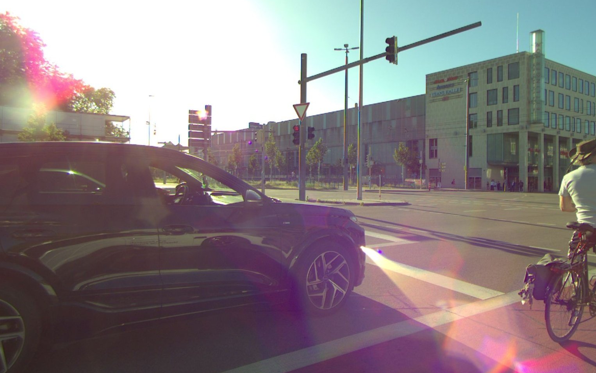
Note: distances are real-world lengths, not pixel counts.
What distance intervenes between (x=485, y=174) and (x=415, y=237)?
64.3 m

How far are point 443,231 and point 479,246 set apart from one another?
1554 mm

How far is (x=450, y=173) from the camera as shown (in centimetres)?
7042

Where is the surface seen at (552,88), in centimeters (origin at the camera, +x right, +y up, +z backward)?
(4332, 1609, -6662)

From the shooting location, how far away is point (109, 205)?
2908mm

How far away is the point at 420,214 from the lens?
1296 cm

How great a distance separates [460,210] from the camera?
14.7 m

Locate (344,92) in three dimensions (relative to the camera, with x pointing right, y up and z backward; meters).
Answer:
(4.88, 9.60, -40.70)

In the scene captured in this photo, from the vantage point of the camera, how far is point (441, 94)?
71.4m

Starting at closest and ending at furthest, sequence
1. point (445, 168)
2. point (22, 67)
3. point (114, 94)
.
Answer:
point (22, 67) → point (114, 94) → point (445, 168)

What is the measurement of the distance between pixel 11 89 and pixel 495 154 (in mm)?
70803

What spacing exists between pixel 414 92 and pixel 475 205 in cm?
6306

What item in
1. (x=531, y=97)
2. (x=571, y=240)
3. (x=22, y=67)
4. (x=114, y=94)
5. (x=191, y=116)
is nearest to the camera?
(x=571, y=240)

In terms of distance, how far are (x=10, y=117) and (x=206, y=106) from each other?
2374 centimetres

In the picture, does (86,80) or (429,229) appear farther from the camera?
(86,80)

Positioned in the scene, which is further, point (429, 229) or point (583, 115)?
point (583, 115)

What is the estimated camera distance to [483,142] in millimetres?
65730

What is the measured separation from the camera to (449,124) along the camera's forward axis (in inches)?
2774

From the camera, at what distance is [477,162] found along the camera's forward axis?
66.7 metres

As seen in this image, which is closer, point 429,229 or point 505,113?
point 429,229

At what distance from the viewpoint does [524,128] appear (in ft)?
202

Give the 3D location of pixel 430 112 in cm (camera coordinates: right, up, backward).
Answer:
(2500, 1365, -7340)

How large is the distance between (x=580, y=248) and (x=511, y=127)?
66.5m
